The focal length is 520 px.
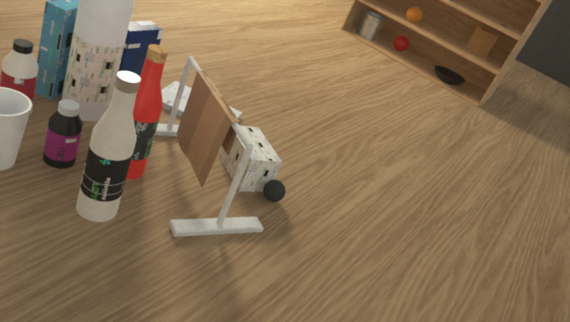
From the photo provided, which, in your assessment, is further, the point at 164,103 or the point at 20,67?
the point at 164,103

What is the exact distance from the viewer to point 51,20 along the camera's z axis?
3.036ft

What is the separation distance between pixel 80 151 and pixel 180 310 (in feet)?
1.197

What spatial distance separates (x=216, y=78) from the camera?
1.359 meters

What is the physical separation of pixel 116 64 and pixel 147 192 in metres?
0.253

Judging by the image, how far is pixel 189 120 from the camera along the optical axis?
3.074ft

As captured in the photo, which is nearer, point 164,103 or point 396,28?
point 164,103

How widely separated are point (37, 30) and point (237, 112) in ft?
1.642

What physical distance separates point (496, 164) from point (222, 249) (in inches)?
42.08

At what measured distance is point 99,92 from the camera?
96.2 cm

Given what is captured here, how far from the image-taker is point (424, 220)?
1147 millimetres

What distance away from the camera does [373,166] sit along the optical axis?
1272 millimetres

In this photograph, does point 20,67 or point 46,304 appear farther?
point 20,67

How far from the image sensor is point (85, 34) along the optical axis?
2.952 ft

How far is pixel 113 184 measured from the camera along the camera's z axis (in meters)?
0.751

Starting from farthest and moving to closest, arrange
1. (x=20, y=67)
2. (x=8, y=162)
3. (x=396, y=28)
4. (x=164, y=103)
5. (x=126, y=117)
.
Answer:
(x=396, y=28) > (x=164, y=103) > (x=20, y=67) > (x=8, y=162) > (x=126, y=117)

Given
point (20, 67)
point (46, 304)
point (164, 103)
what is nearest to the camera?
point (46, 304)

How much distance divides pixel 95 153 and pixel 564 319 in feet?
3.018

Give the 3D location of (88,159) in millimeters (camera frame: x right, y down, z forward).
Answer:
(-276, -2, 736)

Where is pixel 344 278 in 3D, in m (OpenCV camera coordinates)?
(0.100, 0.198, 0.883)

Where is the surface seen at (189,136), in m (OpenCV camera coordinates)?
(-0.170, -0.044, 0.933)

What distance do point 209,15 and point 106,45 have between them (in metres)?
0.891

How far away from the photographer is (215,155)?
2.797 ft
